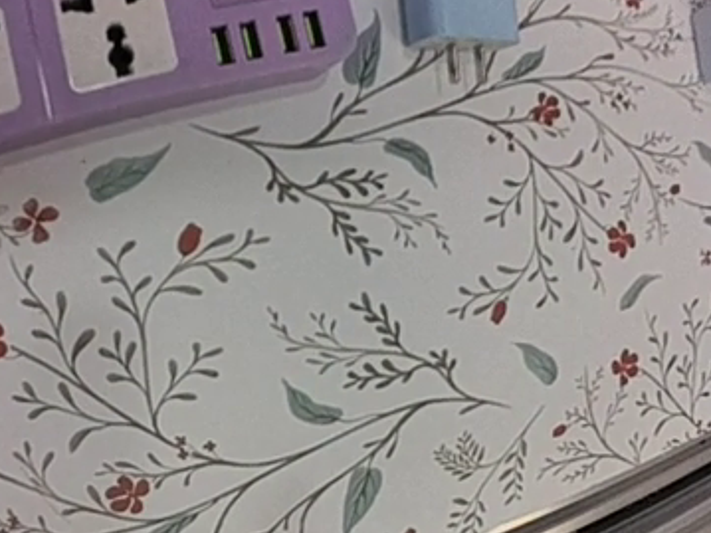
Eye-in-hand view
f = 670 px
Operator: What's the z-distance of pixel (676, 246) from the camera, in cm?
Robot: I'd say 32.5 cm.
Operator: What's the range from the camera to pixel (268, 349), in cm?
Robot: 24.6 cm, roughly.
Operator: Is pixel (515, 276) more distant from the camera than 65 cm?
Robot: no
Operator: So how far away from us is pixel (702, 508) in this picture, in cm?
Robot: Estimated at 35.7 cm.
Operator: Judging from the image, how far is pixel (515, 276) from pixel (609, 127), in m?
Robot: Around 0.088 m.
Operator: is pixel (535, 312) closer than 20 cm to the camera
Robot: no
